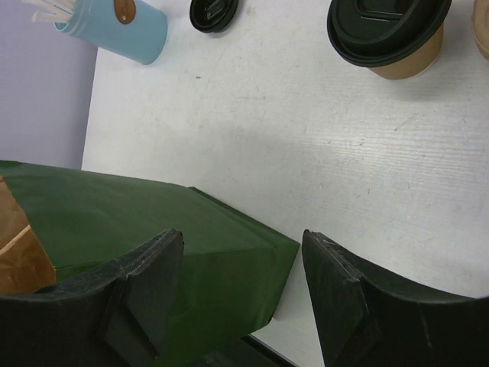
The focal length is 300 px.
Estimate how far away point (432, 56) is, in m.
0.266
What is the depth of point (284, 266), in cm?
35.4
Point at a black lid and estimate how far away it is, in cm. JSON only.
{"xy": [374, 34], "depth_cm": 22.1}
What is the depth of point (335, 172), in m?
0.341
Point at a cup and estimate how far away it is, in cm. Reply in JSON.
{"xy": [130, 28], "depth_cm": 50.6}
